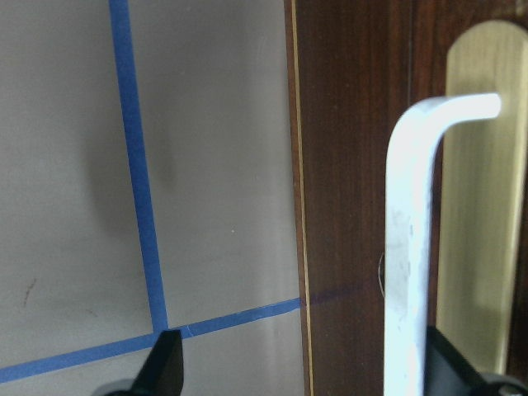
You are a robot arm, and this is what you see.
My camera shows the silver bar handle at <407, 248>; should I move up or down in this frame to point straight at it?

Up.

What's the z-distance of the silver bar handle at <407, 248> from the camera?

~11.5 cm.

